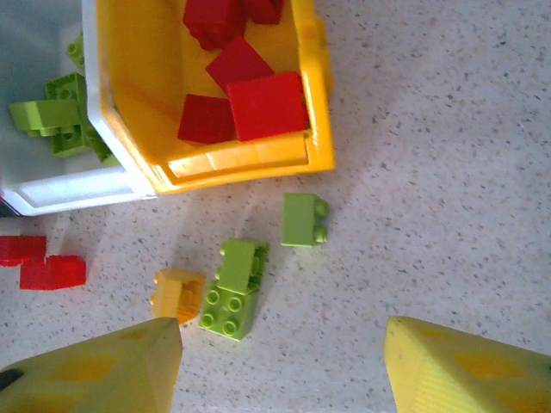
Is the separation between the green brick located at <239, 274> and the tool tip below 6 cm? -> nope
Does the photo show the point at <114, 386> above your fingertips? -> nope
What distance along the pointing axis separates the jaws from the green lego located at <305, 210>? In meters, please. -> approx. 0.110 m
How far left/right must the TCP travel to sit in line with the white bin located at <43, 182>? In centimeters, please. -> 16.7 cm to the left
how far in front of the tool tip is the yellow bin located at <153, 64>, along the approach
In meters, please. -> approx. 0.172 m
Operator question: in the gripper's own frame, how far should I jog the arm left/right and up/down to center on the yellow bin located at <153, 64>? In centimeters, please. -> 8.3 cm to the left, 6.1 cm up
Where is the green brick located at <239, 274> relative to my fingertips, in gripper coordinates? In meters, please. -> 0.025 m to the left, 0.055 m down, 0.100 m forward
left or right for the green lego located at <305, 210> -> right
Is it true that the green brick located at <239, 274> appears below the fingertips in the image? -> nope
